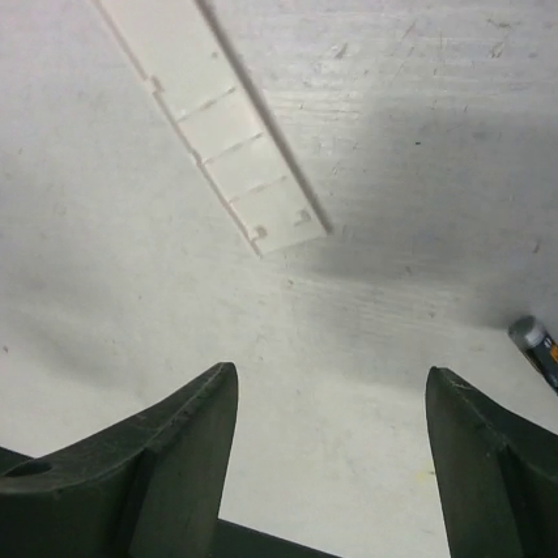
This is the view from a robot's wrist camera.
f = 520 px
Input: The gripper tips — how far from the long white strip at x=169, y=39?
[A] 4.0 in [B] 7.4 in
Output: [A]
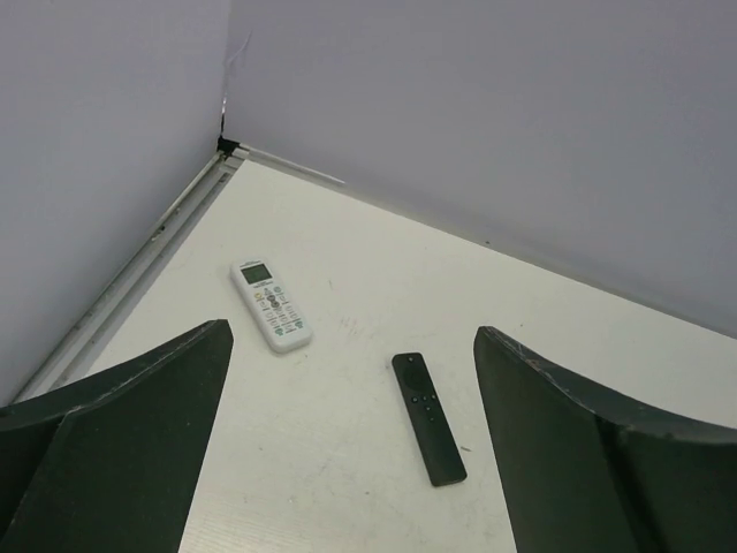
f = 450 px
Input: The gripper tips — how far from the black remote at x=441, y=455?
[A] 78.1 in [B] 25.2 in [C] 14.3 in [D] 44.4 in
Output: [C]
